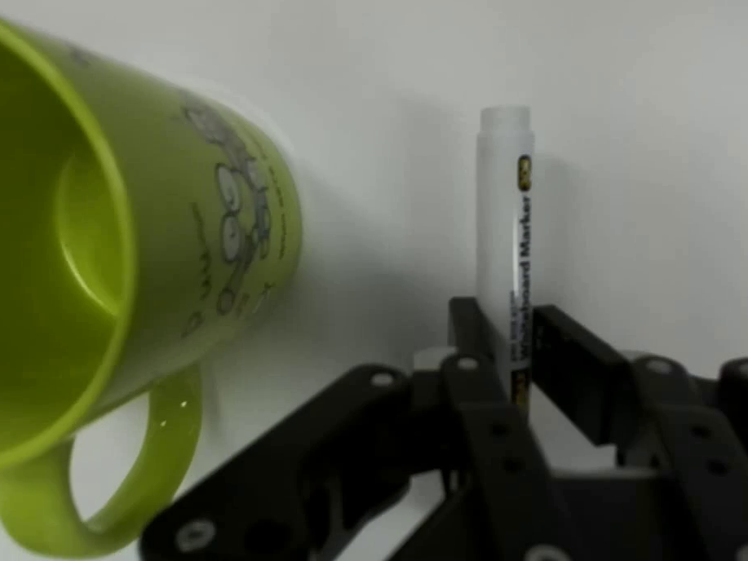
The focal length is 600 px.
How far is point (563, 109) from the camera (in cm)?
17.8
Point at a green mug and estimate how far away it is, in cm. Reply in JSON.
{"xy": [91, 209], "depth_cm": 18.5}
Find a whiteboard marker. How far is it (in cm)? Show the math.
Position in the image: (504, 138)
Endpoints: (477, 258), (530, 258)
Size in the image = 530 − 477 = 53 px
Physical size ≈ 1.4 cm
Depth = focal length × physical size / size in the image = 600 × 1.4 / 53 = 15.8 cm
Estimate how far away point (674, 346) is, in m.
0.18
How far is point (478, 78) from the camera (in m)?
0.18
